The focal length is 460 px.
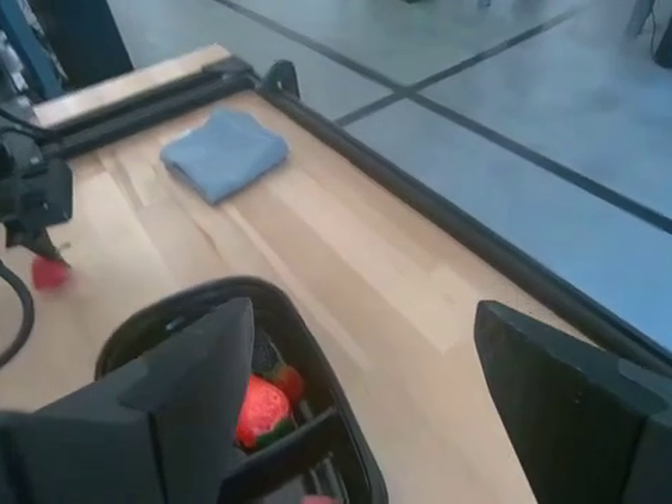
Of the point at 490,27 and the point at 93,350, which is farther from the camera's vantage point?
the point at 490,27

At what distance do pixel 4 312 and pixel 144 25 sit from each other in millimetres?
3661

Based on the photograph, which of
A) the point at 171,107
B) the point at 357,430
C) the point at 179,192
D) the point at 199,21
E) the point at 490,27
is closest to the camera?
the point at 357,430

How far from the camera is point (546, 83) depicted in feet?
7.822

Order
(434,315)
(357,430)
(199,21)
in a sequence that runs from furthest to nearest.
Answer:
(199,21) > (434,315) > (357,430)

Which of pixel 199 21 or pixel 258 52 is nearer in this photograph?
pixel 258 52

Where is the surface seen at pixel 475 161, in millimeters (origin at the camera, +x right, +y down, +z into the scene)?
(598, -388, 1960)

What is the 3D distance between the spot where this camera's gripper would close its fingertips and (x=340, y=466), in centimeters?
22.8

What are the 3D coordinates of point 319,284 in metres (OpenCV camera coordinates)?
(-0.015, 0.031, 0.426)

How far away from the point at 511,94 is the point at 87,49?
2.190m

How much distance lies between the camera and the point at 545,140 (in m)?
2.017

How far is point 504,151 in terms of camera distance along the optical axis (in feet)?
6.519

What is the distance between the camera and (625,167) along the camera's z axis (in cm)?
182.8

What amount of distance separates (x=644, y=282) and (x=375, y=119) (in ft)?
4.560

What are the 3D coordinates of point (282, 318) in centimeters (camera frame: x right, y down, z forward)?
(-4.3, 5.3, 36.4)

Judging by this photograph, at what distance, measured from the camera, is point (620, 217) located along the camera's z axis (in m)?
1.622

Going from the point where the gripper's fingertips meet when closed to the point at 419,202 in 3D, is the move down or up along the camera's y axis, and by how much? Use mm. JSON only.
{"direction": "up", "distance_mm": 70}

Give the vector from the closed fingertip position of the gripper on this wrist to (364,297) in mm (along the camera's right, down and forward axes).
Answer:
(17, 23, 302)

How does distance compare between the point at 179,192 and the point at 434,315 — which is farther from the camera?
the point at 179,192

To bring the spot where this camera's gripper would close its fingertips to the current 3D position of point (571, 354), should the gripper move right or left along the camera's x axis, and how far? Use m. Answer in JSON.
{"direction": "right", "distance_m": 0.031}

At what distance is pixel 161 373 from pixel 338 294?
35.0cm

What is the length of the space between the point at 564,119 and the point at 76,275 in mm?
2222

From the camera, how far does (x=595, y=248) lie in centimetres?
153.4

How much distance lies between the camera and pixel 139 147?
0.627 metres

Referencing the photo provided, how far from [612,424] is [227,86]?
0.719 meters

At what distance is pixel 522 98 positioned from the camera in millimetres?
2294

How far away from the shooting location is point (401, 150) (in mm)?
2081
